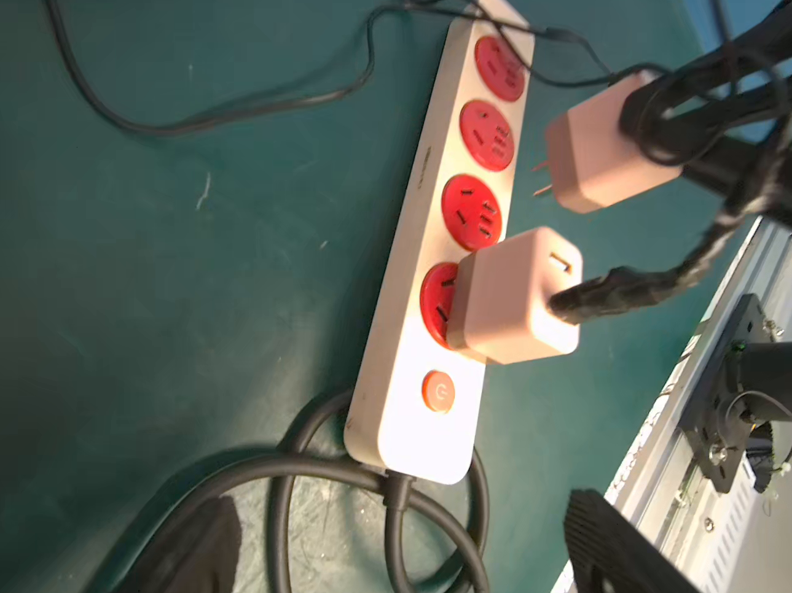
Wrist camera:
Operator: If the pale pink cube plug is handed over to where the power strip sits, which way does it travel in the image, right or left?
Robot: left
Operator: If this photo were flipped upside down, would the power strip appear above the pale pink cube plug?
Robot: yes
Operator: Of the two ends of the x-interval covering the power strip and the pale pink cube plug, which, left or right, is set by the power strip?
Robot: left
